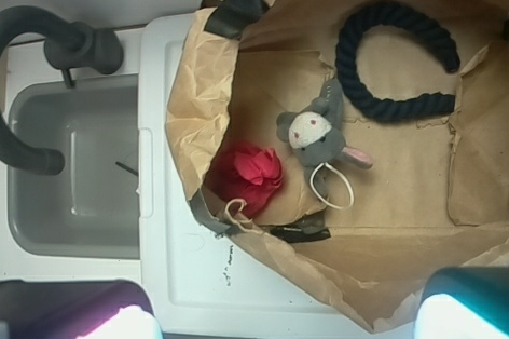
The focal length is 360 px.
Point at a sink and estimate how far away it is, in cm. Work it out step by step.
Pixel: (76, 172)
Edge pixels: (73, 89), (73, 255)
Size in the image = 255 - 89 = 166 px
Actual size ~ 17.0 cm
Distance = focal length * actual size / size in the image = 360 * 17.0 / 166 = 36.9 cm
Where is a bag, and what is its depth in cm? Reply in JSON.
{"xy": [400, 285], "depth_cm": 18.6}
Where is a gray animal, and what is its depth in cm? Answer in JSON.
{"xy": [313, 129], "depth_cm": 25.0}
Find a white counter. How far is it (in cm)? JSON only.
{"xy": [194, 270], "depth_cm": 31.6}
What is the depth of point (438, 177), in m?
0.28
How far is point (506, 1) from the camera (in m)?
0.22
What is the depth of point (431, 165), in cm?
28.7
